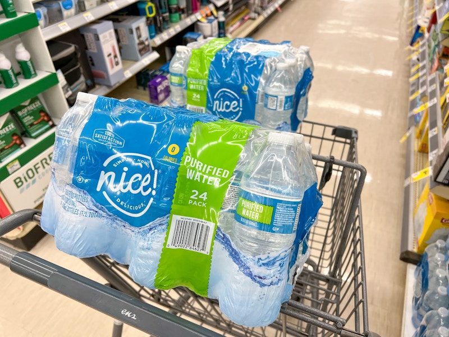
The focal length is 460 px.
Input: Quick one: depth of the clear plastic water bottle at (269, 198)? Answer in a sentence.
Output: The camera sees the clear plastic water bottle at (269, 198) at a depth of 0.483m.
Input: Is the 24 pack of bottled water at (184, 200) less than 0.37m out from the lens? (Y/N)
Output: N.
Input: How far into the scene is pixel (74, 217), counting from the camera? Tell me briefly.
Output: Looking through the camera, pixel (74, 217) is about 0.537m away.
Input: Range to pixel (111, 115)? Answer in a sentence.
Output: The distance between the camera and pixel (111, 115) comes out to 0.537m.
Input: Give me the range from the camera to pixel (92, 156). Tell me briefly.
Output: Looking through the camera, pixel (92, 156) is about 0.532m away.
